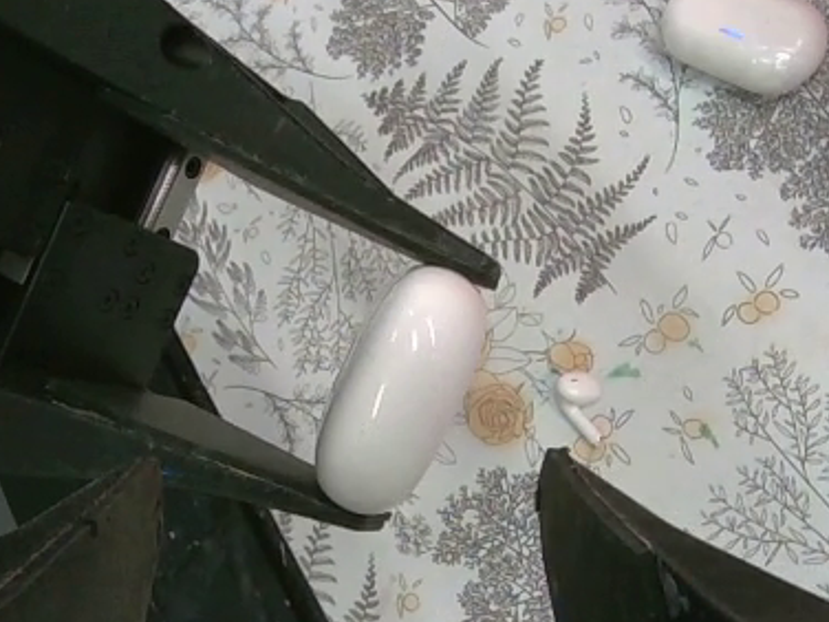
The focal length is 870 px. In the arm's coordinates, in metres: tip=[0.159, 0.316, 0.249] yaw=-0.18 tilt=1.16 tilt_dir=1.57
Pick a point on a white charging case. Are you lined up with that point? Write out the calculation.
White charging case: pixel (408, 371)
Spot straight below the gripper: (571, 541)
Error right in the image ≈ 0.006 m, ignoring height (the point only appears left of the landing spot because of the viewpoint)
Error up in the image ≈ 0.021 m
Image right, in the arm's axes = (cos(yaw), sin(yaw)) = (cos(-0.18), sin(-0.18)) = (0.984, -0.179)
Image up, in the arm's axes = (-sin(yaw), cos(yaw)) = (0.179, 0.984)
Move = error right · image right + error up · image up = 0.006 · (0.984, -0.179) + 0.021 · (0.179, 0.984) = (0.010, 0.020) m
Goal = tip + move = (0.159, 0.316) + (0.010, 0.020) = (0.169, 0.336) m
Length of the move = √(0.010² + 0.020²) = 0.022 m
Lined up (within 0.02 m)? 0.022 ≥ 0.02, so no
